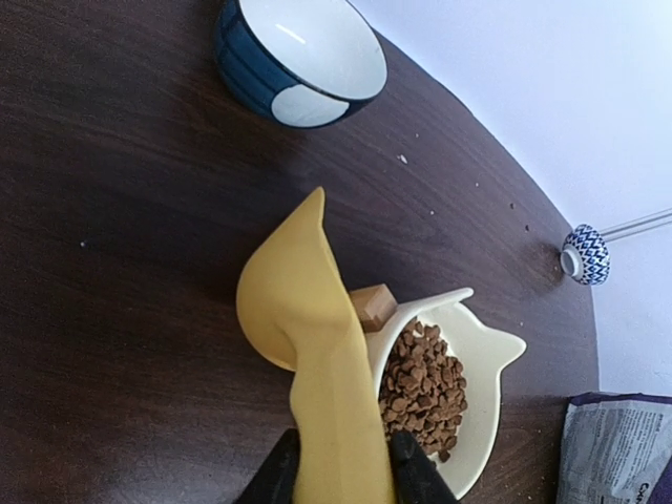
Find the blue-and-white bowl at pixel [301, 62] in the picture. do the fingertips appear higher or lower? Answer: Lower.
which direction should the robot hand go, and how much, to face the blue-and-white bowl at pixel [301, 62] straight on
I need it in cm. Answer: 3.2 cm to the left, then 12.3 cm up.
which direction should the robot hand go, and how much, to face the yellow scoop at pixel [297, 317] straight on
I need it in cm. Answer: 1.7 cm to the left, then 2.2 cm up.
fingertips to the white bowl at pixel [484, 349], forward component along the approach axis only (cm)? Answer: 11.9 cm.
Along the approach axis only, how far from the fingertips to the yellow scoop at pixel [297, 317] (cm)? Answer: 3.6 cm.
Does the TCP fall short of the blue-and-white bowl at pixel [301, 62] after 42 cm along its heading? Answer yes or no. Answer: No.
